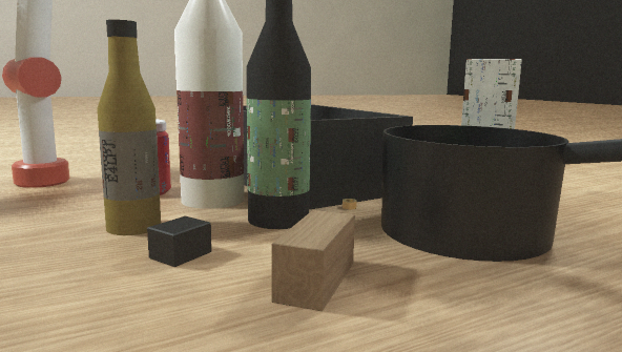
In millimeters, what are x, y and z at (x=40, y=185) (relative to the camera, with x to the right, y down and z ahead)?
(-416, 14, 726)

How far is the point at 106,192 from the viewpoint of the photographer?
0.517 meters

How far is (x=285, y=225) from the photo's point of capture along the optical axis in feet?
1.801

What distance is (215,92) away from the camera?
59.8 cm

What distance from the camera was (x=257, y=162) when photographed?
539mm

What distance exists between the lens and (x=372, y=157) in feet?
2.197

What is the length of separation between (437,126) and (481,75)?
93 millimetres

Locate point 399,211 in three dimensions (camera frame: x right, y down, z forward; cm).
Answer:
(9.6, 3.9, 50.4)

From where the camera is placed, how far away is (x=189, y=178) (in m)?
0.626

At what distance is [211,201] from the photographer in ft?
2.056

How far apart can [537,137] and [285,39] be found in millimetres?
325

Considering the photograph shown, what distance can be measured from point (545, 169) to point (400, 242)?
0.163 metres

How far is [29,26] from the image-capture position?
2.282ft

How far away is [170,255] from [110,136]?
0.155 metres

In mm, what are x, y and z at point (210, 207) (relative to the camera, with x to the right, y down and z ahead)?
(-134, 42, 628)

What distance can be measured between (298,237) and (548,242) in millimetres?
283

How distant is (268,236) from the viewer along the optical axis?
52.3cm
